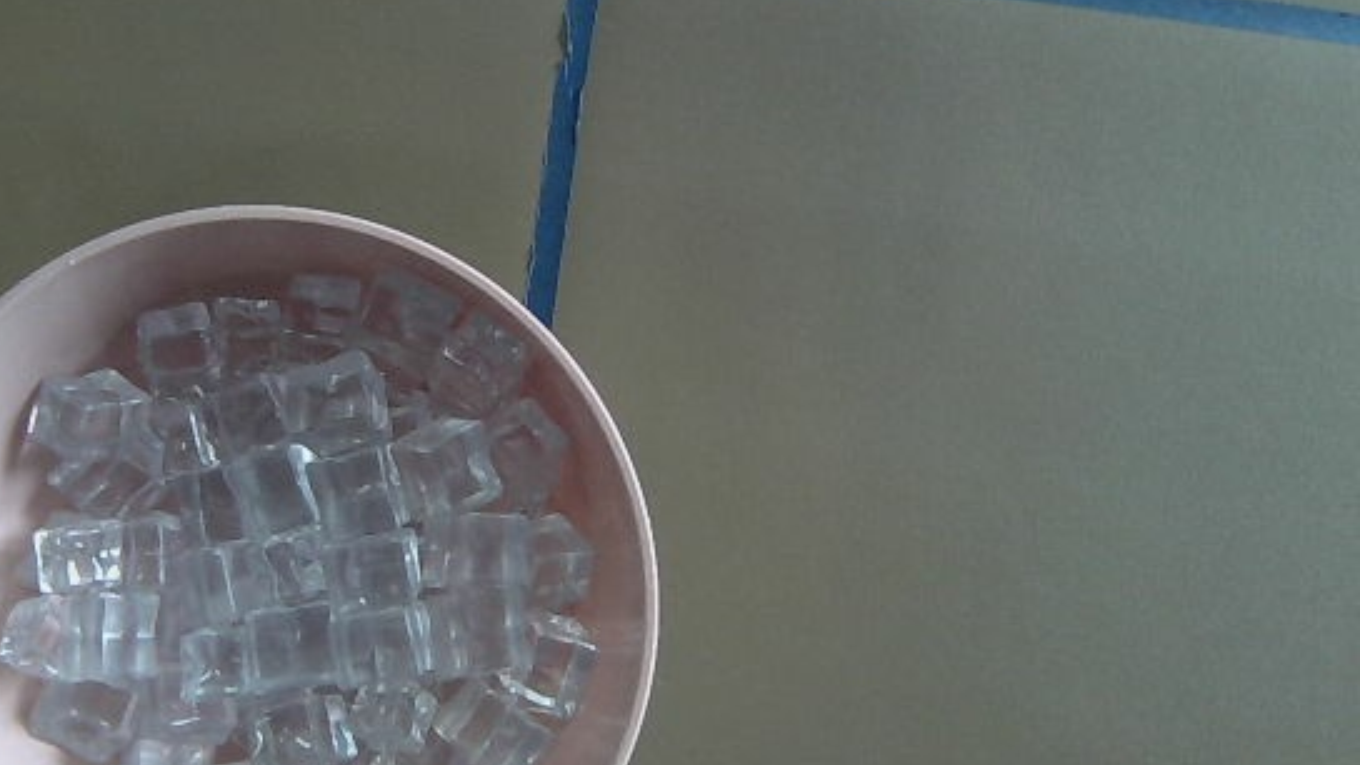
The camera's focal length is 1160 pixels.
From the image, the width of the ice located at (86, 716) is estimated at 0.029 m.
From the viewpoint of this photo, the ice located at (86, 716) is 0.336 m away.
